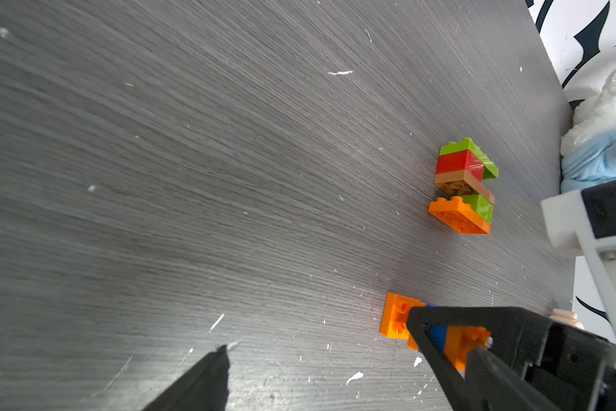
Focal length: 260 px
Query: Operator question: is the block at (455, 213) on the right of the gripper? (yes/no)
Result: yes
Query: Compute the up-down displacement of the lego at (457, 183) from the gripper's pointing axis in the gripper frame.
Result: up: 0.009 m
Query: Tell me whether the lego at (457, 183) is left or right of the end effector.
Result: right
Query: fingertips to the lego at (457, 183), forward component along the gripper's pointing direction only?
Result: about 0.171 m
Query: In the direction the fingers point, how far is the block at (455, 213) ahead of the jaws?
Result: about 0.154 m
